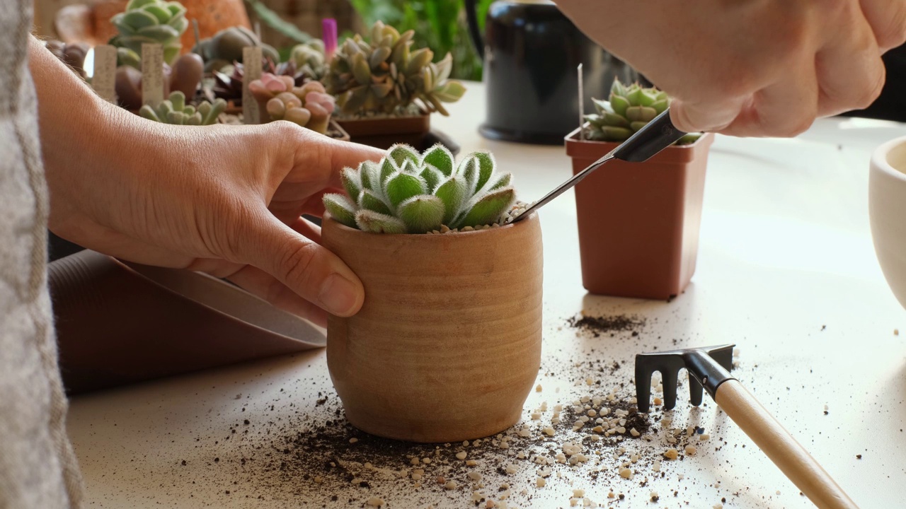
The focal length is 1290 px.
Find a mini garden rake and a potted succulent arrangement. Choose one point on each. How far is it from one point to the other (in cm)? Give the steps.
Mini garden rake: at (740, 413), depth ≈ 48.2 cm
Potted succulent arrangement: at (434, 297), depth ≈ 48.5 cm
Gap across the image ≈ 12.2 cm
Depth gap = 48.5 - 48.2 = 0.3 cm
Distance = √(gap across the image² + depth gap²) = √(12.2² + 0.3²) = 12.2 cm
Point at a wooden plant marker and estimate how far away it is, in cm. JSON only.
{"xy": [246, 80], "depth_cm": 80.5}
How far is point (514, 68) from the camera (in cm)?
97.8
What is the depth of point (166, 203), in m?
0.53
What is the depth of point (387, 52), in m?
0.82
